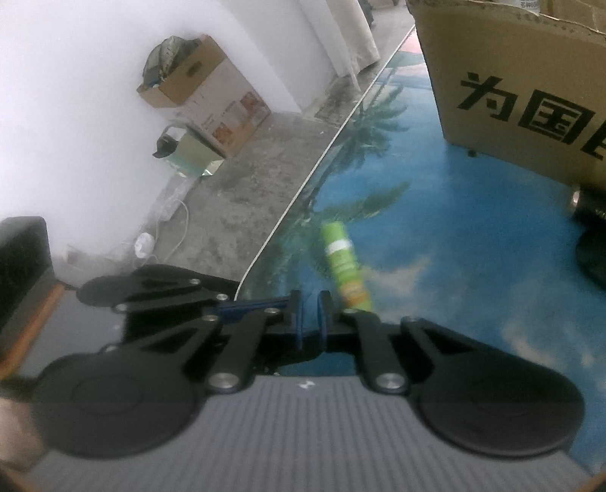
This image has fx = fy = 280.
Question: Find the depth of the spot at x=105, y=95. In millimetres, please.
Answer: 940 millimetres

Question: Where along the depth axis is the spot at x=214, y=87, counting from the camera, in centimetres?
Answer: 98.7 centimetres

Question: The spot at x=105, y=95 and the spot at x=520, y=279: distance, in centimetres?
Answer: 151.1 centimetres

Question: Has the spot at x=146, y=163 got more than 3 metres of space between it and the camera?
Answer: no

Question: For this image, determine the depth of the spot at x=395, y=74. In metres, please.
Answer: 0.250 metres

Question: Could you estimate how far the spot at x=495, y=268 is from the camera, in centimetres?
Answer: 14.0 centimetres

